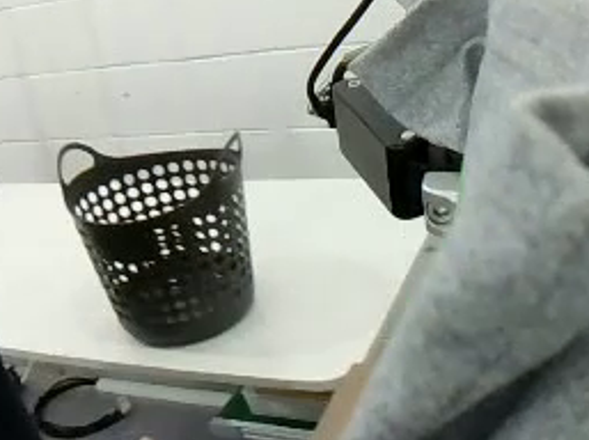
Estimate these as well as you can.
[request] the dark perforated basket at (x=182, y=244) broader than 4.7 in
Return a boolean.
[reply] True
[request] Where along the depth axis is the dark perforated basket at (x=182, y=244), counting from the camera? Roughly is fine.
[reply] 98 cm.
